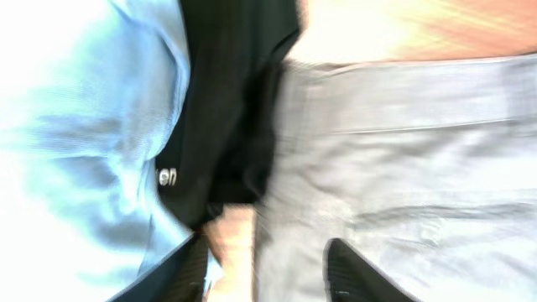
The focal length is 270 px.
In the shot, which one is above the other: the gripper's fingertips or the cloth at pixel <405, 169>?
The cloth at pixel <405, 169>
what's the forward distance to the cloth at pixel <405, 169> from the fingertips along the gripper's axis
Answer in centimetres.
About 10.0 centimetres
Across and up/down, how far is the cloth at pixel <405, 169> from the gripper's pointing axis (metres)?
Right 0.099 metres / down 0.025 metres
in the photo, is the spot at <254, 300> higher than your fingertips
No
